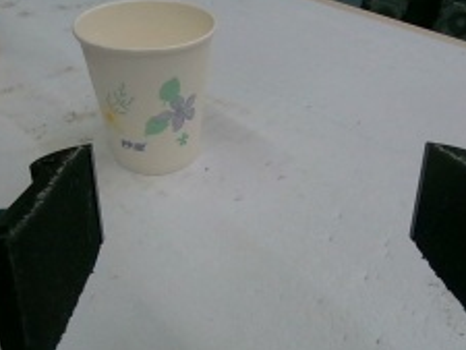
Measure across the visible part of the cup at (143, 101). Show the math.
Real size: about 9.9 cm
Edges: (143, 1), (143, 172)
Size in the image = 172 - 1 = 171 px
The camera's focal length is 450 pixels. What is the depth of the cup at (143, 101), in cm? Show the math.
Depth = focal length * real size / size in the image = 450 * 9.9 / 171 = 26.1 cm
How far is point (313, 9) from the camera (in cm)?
48.7
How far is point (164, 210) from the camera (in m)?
0.244
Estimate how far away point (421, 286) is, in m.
0.209
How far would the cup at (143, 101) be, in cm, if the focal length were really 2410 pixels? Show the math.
Depth = focal length * real size / size in the image = 2410 * 9.9 / 171 = 139.5 cm
